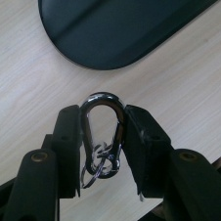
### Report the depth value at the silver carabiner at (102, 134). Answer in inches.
It's about 11.3in away.

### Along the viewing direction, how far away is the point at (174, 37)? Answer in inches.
Its depth is about 11.4in.

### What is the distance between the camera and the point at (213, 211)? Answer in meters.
That's 0.052m.

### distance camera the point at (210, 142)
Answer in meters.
0.323m, roughly.

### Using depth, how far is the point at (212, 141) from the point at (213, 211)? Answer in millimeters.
297mm or so.

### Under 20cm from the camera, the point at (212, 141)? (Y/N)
N

